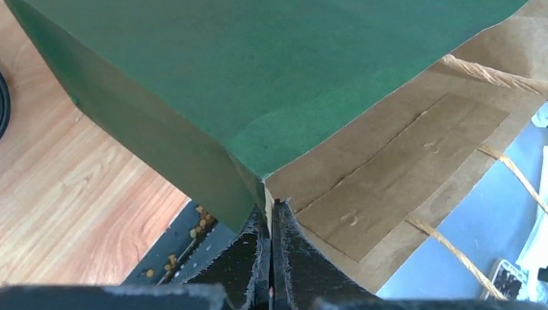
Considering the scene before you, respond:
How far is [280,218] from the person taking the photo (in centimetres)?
11.9

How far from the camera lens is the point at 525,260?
64.4 cm

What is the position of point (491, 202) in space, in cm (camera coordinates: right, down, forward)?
(32.2, 7.1, 61.1)

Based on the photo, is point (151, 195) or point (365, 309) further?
point (151, 195)

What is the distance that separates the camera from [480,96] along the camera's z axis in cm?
24.2

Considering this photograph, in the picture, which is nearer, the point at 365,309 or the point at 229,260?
the point at 365,309

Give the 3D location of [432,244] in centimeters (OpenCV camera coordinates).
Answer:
(21.3, 11.9, 55.4)

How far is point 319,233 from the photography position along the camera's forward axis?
0.198 meters

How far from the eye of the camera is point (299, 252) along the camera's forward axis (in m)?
0.094

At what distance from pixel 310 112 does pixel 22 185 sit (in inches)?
11.32

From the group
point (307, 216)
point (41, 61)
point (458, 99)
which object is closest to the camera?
point (307, 216)

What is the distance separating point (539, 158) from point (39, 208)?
0.695m

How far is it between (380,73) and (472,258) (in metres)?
0.565

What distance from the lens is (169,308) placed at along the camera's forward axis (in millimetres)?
33

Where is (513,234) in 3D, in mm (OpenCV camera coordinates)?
(374, 124, 641)

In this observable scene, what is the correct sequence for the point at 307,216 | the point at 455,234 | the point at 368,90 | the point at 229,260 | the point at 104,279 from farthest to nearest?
1. the point at 455,234
2. the point at 104,279
3. the point at 307,216
4. the point at 368,90
5. the point at 229,260

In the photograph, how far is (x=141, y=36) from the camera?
14.9 centimetres

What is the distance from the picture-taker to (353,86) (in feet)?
0.396

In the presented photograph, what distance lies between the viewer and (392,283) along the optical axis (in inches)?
20.54

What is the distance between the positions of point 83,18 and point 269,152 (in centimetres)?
10.6

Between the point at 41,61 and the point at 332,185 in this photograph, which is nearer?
the point at 332,185

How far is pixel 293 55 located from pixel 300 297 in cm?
8.2

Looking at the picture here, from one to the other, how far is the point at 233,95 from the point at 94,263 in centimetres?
28.2
